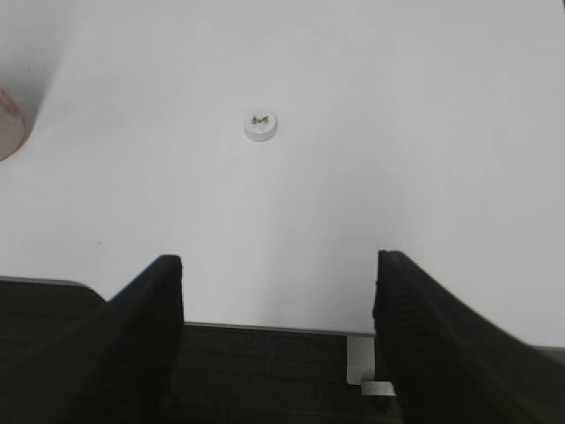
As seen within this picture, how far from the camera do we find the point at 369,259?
13.53 inches

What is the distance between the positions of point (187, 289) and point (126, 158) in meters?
0.13

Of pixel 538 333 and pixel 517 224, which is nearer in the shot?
pixel 538 333

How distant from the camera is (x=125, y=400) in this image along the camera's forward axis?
0.265ft

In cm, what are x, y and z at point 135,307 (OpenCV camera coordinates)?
(-3.0, 2.3, 8.8)

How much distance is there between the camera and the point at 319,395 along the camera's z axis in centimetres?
101.0

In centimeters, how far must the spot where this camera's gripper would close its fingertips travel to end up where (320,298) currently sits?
21.8

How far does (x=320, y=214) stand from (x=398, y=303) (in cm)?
25.9

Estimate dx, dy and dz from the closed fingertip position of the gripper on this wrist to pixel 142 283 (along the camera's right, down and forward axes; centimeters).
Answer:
(-3.1, -0.6, -2.3)

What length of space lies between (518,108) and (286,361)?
82.4 cm

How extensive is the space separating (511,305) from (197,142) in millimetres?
289

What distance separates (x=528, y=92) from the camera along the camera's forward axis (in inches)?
16.22

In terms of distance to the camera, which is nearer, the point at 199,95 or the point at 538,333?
the point at 538,333

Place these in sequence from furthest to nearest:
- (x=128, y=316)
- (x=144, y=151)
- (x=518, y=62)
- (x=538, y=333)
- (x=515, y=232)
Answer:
(x=518, y=62) > (x=144, y=151) > (x=515, y=232) > (x=538, y=333) > (x=128, y=316)

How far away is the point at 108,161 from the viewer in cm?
38.4

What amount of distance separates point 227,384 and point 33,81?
0.82m

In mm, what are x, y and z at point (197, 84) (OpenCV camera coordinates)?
(-84, -108, 420)

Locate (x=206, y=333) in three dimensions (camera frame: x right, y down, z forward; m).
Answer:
(-0.193, 0.338, 1.069)

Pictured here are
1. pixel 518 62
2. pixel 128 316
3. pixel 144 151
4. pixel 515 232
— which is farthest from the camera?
pixel 518 62

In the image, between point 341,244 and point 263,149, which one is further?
point 263,149

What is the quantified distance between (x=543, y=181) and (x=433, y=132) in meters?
0.10

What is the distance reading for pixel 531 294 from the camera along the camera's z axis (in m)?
0.33

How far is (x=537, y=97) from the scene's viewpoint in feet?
1.34

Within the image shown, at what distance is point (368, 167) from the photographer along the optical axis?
379mm

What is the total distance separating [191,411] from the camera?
3.267 feet

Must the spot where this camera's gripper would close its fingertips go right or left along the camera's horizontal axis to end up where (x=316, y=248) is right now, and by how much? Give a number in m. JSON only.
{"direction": "right", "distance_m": 0.027}

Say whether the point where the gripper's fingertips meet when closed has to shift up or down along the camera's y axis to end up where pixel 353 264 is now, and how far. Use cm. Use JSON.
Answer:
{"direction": "down", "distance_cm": 2.9}
